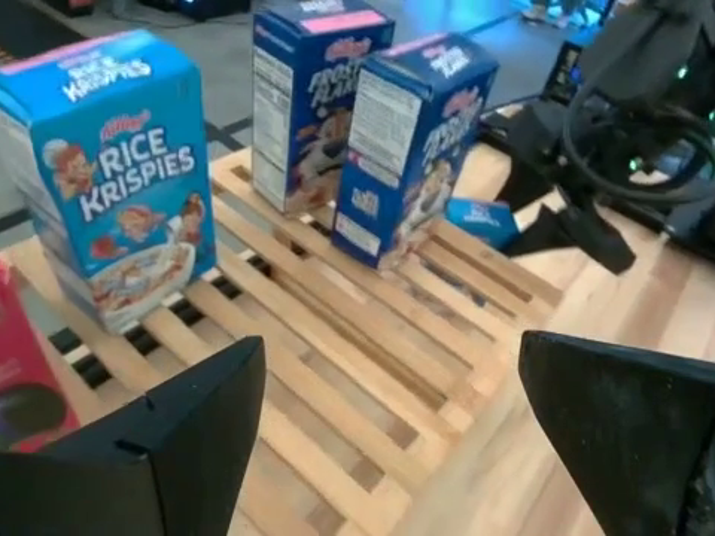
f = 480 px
distance the surface at (21, 82) to the surface at (331, 163) = 18.1 centimetres
dist the surface at (708, 37) to the surface at (295, 250) = 29.5 centimetres
the surface at (21, 82) camera range = 16.3 centimetres
the surface at (547, 48) camera range = 325.7 centimetres
depth to the surface at (331, 163) = 31.4 centimetres
farther one between the surface at (408, 395) and the surface at (708, 37) = The surface at (708, 37)
